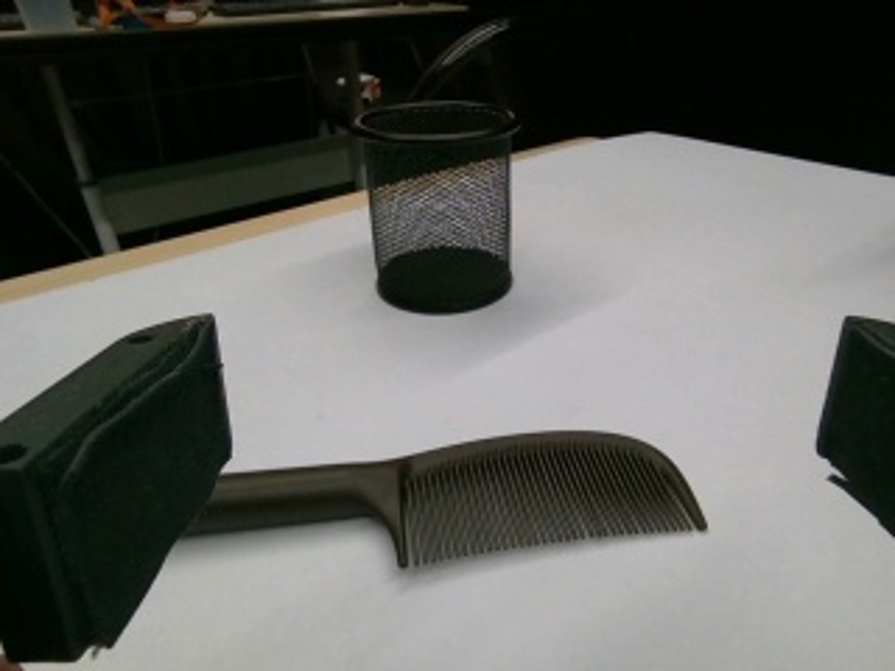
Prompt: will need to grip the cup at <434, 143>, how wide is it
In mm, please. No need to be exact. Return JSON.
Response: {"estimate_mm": 76}

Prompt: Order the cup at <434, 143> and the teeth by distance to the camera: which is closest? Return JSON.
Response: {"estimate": "teeth"}

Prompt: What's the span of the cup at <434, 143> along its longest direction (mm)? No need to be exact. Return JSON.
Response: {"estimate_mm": 125}

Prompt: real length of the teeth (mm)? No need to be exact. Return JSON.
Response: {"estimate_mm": 103}

